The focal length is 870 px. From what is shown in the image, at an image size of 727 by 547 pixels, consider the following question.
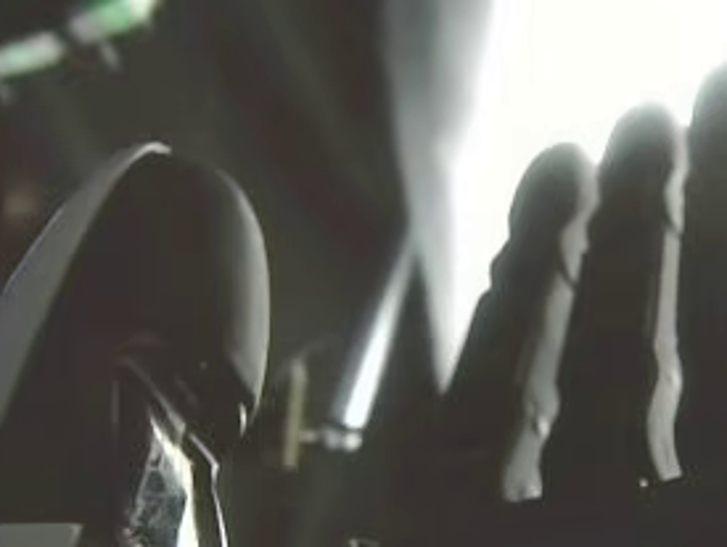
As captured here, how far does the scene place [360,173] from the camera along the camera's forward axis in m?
0.60

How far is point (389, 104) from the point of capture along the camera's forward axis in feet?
1.86

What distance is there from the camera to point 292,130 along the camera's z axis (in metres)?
0.59

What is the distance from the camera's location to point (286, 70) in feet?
1.87

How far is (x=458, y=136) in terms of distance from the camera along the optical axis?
1.741 ft

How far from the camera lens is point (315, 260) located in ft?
2.14

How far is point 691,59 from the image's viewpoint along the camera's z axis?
382mm

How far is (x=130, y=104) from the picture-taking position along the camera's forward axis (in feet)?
1.97

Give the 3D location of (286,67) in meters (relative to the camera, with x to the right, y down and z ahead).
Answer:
(-0.045, -0.127, 0.569)

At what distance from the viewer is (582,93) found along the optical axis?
44.2 cm
